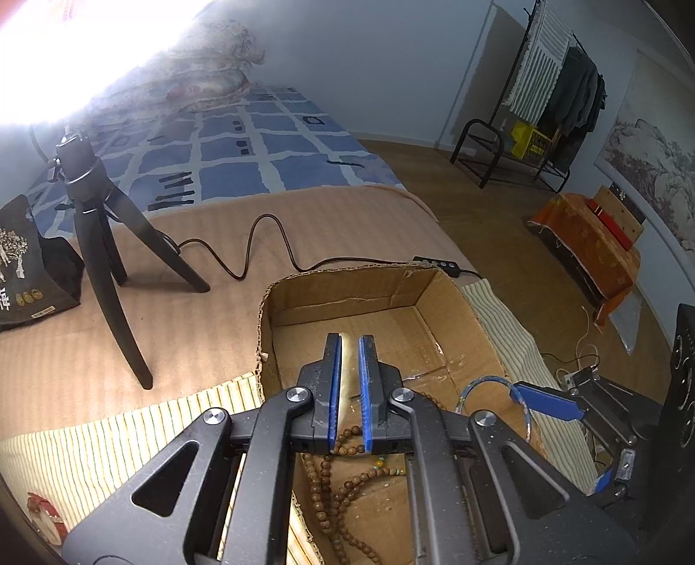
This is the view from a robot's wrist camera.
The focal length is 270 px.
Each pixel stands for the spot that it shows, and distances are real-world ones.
<question>What's the spatial distance between the spot at pixel (565, 198) and the spot at pixel (445, 176)?</question>
<answer>approximately 73.7 cm</answer>
<question>What's the spatial distance between the spot at pixel (273, 368) and the spot at pixel (297, 262)?</question>
<answer>approximately 14.0 cm</answer>
<question>What's the spatial distance between the spot at pixel (484, 114) and the spot at pixel (491, 90)?</question>
<answer>approximately 22.3 cm</answer>
<question>Depth to the spot at pixel (445, 176), please.</question>
<answer>approximately 143.5 cm</answer>
